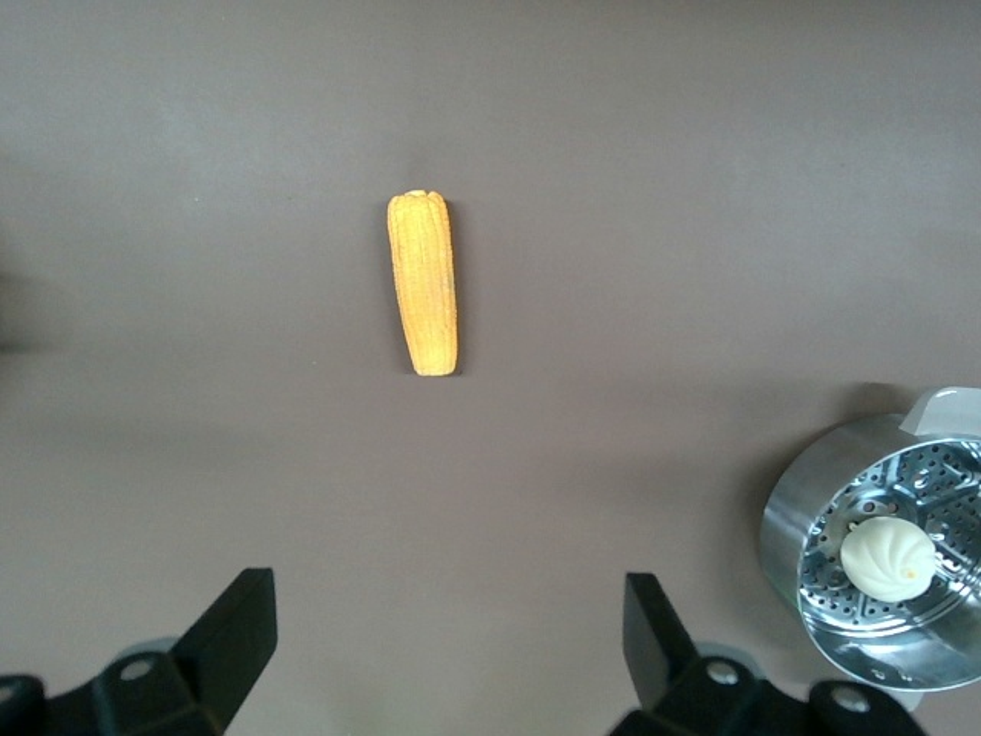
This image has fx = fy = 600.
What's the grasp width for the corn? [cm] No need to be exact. Roughly 5 centimeters.
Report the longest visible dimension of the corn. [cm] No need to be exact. Roughly 16 centimeters.
